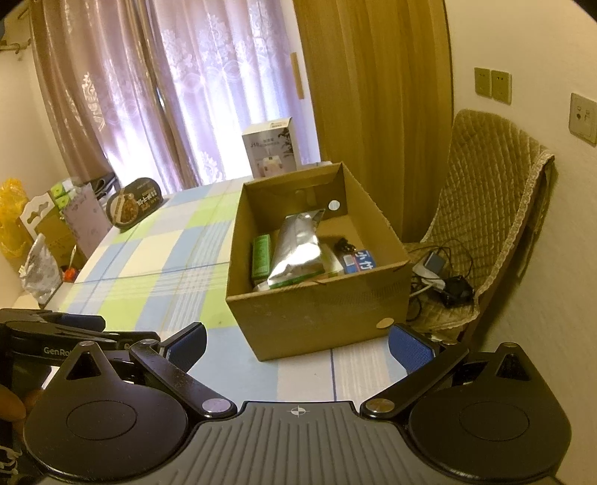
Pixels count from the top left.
Prompt: Find the real distance, not the image one, between the point at 421,360 and the point at 174,32. (Unit: mm) Tell me briefly.
Response: approx 1902 mm

Prompt: How far do you reckon the point at 324,17 is from the point at 90,247? (Unit: mm) Tell me briefly.
Response: Around 1556 mm, point to point.

Prompt: How distant is the point at 119,312 from the point at 298,110? (Unit: mm) Tell me briefly.
Response: Somewhere around 1473 mm.

Prompt: Work out how far the point at 421,360 is from the camera's viewpoint. (Unit: mm) Tell me briefly.
Response: It's roughly 93 mm from the lens.

Prompt: Is it the case that the point at 174,32 lies farther from the camera than the point at 324,17? Write 1 for yes and 0 for no.
Response: 1

Prompt: Which of the point at 119,312 or the point at 90,247 is the shorter distance from the camera? Tell me briefly.
Response: The point at 119,312 is the nearer one.

Prompt: The point at 468,74 — depth? (Unit: mm) Tell me briefly.
Response: The depth is 615 mm.

Prompt: Compute the depth of the point at 298,110 in camera coordinates. (Unit: mm) Tell me briefly.
Response: The depth is 1517 mm.

